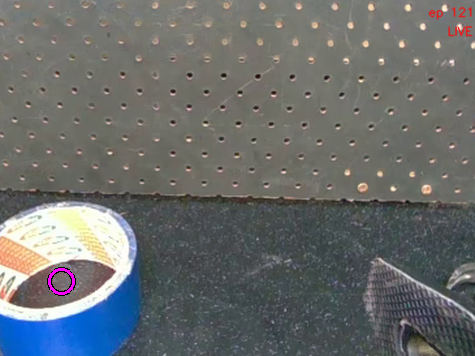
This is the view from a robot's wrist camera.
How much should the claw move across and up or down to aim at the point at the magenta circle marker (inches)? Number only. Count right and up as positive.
-3.2, -5.8
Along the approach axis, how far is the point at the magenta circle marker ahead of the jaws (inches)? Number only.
5.1
